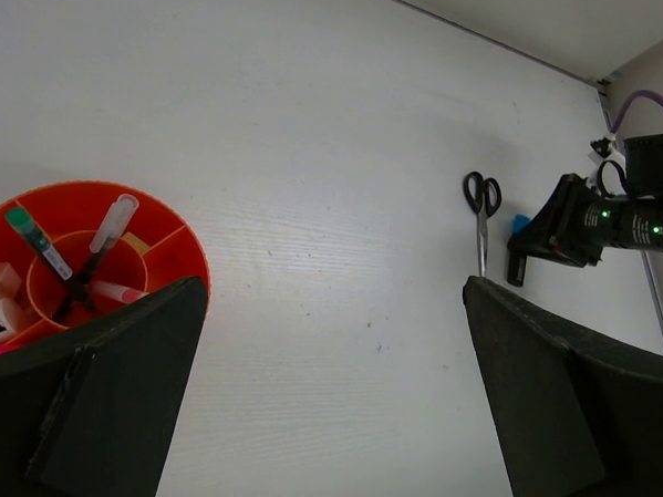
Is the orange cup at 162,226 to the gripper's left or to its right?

Left.

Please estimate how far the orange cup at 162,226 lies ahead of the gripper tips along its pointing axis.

12.5 centimetres.

